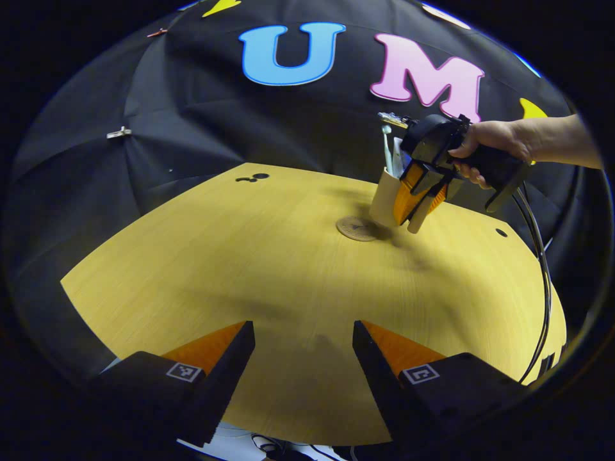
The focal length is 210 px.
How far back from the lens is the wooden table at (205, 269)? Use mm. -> 262 mm
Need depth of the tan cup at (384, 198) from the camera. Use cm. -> 31.5 cm
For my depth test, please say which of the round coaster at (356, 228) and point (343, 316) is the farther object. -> the round coaster at (356, 228)
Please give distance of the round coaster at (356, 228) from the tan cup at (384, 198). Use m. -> 0.104 m
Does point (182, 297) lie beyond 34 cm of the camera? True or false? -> false
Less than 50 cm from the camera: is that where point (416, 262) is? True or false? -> true
